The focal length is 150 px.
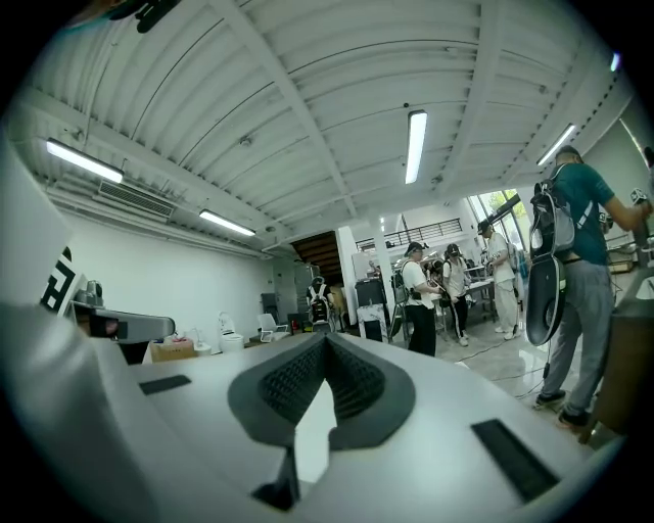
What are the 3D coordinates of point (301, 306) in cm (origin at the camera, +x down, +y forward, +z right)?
(121.7, 370.3, -63.9)

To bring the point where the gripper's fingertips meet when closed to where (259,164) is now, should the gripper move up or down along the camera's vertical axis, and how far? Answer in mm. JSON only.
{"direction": "up", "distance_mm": 1263}

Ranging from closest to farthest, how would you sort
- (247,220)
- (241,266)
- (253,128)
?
(253,128) → (247,220) → (241,266)

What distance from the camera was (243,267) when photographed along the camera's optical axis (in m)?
3.964

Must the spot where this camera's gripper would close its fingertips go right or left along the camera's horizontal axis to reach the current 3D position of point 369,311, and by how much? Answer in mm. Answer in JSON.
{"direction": "right", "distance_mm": 722}

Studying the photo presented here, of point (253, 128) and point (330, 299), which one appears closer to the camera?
point (253, 128)

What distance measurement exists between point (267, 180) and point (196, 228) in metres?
2.169

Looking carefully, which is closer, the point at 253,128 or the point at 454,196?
the point at 253,128

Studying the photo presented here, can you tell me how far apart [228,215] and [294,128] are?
209.1 centimetres

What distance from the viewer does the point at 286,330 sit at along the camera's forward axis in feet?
10.214

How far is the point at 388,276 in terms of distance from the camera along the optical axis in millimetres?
2852

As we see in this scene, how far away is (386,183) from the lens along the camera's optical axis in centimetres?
249.8

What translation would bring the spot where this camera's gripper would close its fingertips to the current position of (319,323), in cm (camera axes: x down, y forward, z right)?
(96.0, 217.3, -12.2)

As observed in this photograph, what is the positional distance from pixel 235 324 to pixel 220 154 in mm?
3576

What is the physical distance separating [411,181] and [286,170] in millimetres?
1829

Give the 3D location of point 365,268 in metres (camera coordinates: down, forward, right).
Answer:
(0.291, 4.403, 1.099)

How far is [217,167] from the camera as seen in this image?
1547 mm

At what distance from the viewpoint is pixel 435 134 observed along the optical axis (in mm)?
1452

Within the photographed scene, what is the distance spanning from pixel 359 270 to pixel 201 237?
3979 mm

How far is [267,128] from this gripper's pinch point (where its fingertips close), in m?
1.925

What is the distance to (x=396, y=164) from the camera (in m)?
2.057

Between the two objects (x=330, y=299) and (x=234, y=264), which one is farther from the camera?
(x=234, y=264)

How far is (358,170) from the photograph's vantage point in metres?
2.128

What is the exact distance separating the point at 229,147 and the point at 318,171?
1.203m

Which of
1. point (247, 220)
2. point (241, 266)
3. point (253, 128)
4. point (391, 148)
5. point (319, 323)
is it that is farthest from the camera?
point (241, 266)

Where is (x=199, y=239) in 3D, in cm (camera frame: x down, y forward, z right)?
(-37.0, 252.9, -253.6)

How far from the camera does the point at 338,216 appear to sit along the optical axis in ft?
11.090
